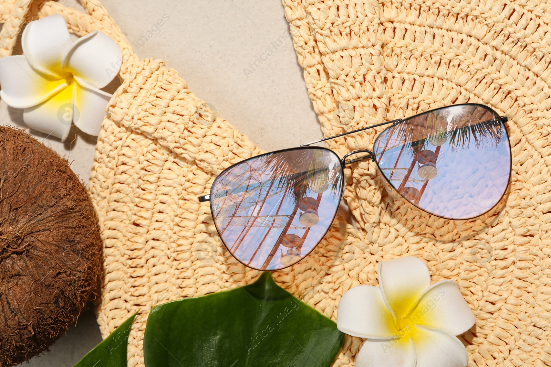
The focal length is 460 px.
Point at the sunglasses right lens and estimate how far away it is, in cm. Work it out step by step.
Position in the image: (448, 160)
Edge pixels: (375, 154), (509, 164)
Span in pixels = sqrt((509 - 375)**2 + (164 - 154)**2) = 134 px
Actual span ~ 6.0 cm
Distance = focal length * actual span / span in pixels = 460 * 6.0 / 134 = 20.6 cm
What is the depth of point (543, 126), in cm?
21.0
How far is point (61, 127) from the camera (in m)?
0.236
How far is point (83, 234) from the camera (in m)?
0.197
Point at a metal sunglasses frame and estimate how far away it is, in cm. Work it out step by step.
Position in the image: (355, 160)
Edge pixels: (211, 211), (507, 121)
Span in pixels = sqrt((507 - 211)**2 + (211 - 121)**2) = 309 px
Actual span ~ 13.8 cm
Distance = focal length * actual span / span in pixels = 460 * 13.8 / 309 = 20.5 cm
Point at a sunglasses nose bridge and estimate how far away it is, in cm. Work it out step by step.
Position in the image: (358, 159)
Edge pixels: (340, 160), (373, 153)
Span in pixels = sqrt((373 - 340)**2 + (160 - 153)**2) = 34 px
Actual span ~ 1.5 cm
Distance = focal length * actual span / span in pixels = 460 * 1.5 / 34 = 20.3 cm
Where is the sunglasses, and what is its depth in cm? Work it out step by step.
Position in the image: (315, 182)
Edge pixels: (214, 220), (507, 143)
Span in pixels = sqrt((507 - 214)**2 + (220 - 143)**2) = 303 px
Actual span ~ 13.5 cm
Distance = focal length * actual span / span in pixels = 460 * 13.5 / 303 = 20.5 cm
